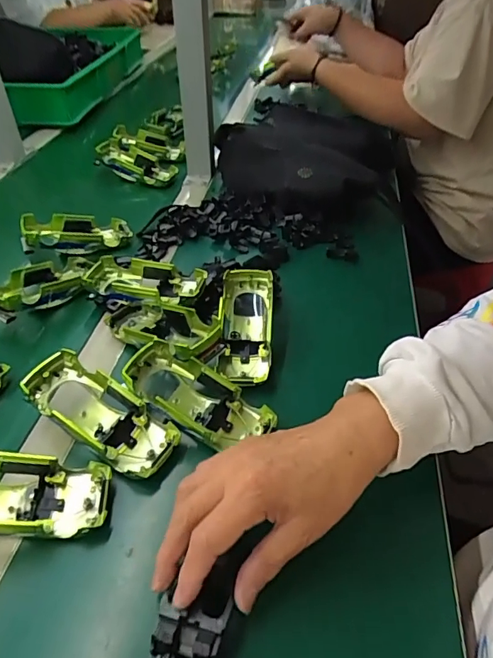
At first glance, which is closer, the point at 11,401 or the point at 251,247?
the point at 11,401

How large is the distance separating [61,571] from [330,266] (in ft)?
1.43

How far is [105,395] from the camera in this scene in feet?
1.34

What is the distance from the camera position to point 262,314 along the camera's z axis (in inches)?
19.68

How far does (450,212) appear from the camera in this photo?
1.01 m

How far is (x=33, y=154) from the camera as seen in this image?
84.8cm

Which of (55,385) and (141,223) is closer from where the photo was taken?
(55,385)

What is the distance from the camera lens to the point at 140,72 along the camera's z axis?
1.43 m

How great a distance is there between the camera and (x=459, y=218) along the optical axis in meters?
1.01

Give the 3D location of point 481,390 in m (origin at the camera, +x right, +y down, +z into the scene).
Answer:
(0.166, 0.044, 0.325)

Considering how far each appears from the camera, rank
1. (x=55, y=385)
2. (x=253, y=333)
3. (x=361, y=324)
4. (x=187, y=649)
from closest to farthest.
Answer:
(x=187, y=649) → (x=55, y=385) → (x=253, y=333) → (x=361, y=324)

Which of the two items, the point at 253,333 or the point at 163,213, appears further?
the point at 163,213

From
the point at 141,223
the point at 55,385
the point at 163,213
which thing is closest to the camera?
the point at 55,385

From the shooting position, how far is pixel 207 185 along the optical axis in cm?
76.2

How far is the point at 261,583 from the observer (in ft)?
0.94

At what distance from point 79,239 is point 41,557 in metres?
0.38

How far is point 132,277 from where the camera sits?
1.772ft

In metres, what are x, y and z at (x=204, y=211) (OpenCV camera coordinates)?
(-0.058, -0.164, 0.642)

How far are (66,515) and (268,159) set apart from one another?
53.1 cm

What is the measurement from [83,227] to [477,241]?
835 millimetres

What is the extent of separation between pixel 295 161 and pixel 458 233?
53.6cm

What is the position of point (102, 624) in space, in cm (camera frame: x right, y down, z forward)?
(-9.0, 18.6, 29.0)

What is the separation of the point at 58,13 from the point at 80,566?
2099 mm
